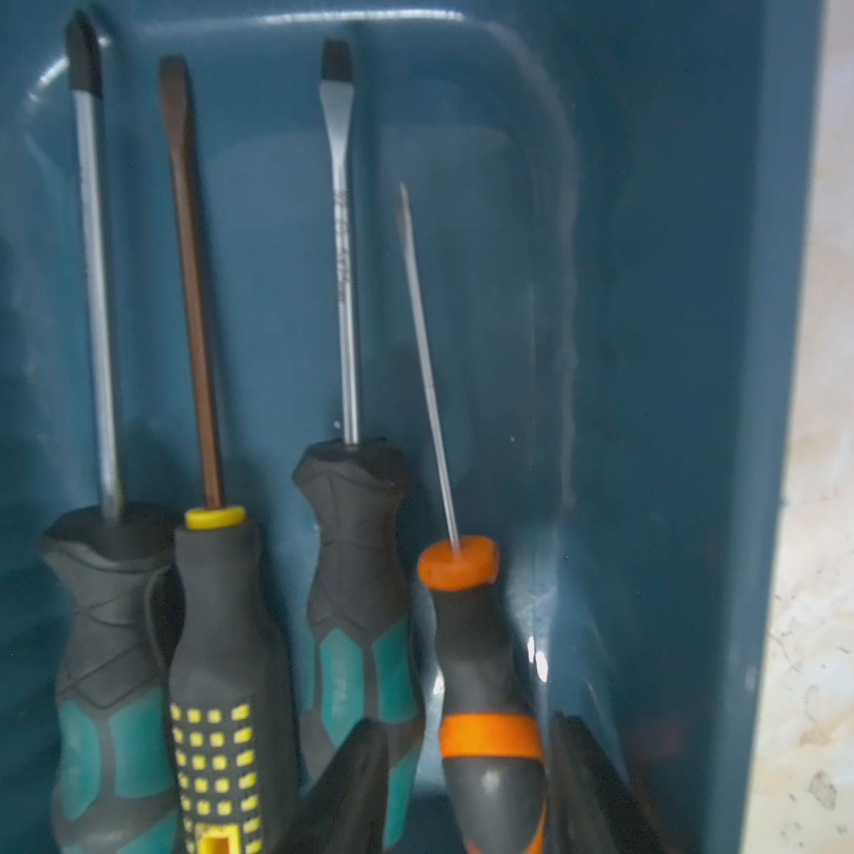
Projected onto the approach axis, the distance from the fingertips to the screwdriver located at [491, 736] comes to 0.2 in.
